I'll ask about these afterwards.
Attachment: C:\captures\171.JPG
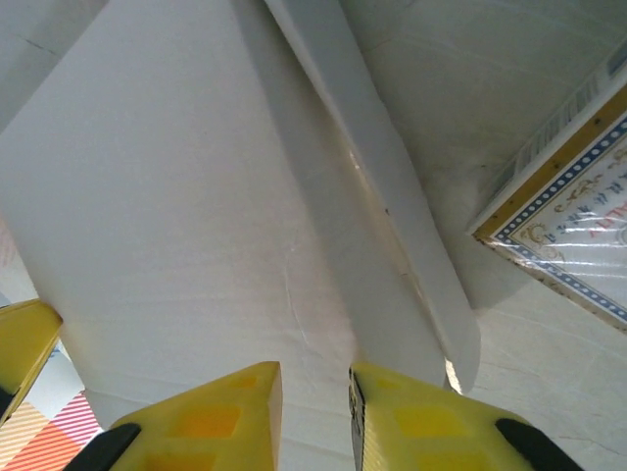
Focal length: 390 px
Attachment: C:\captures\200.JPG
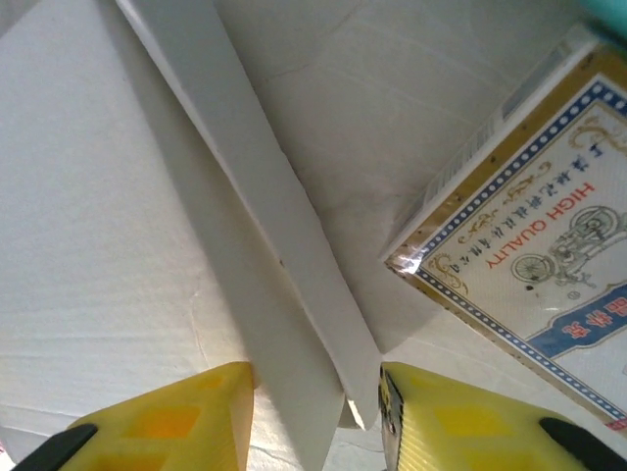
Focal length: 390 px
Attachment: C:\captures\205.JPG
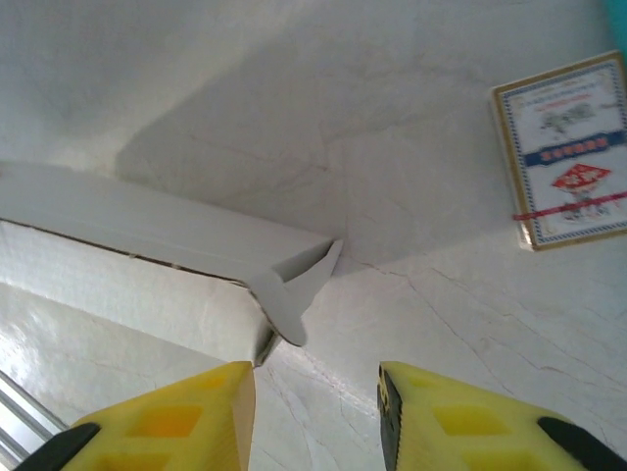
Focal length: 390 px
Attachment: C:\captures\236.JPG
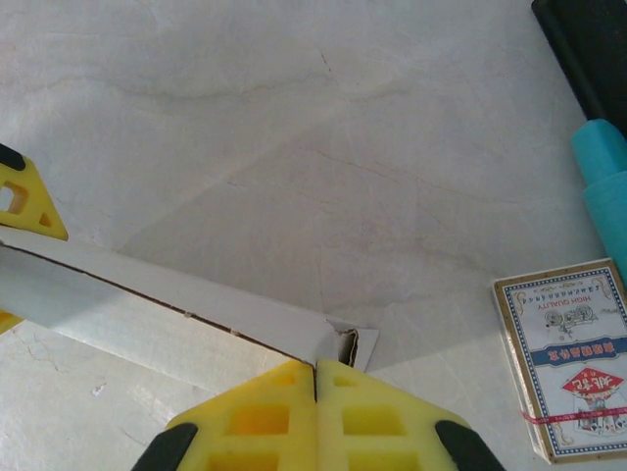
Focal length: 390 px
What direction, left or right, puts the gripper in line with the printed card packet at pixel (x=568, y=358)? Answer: right
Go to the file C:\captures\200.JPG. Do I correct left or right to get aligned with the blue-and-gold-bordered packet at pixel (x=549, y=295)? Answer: right
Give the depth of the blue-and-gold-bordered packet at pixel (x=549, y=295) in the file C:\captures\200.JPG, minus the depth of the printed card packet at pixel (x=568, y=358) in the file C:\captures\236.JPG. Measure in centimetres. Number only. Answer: -10.6
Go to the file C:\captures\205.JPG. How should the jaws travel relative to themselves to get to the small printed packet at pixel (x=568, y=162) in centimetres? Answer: right: 12.8, up: 2.1, forward: 12.1
